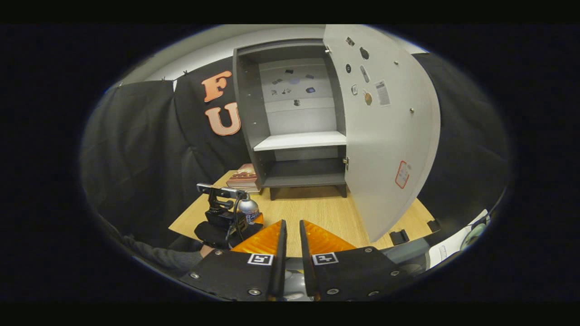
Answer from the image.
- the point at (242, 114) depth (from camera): 46.2 centimeters.
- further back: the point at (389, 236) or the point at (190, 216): The point at (190, 216).
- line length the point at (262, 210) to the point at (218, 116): 85.0 centimeters.
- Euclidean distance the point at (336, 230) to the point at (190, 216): 78.0 centimeters.
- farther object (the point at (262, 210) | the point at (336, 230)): The point at (262, 210).
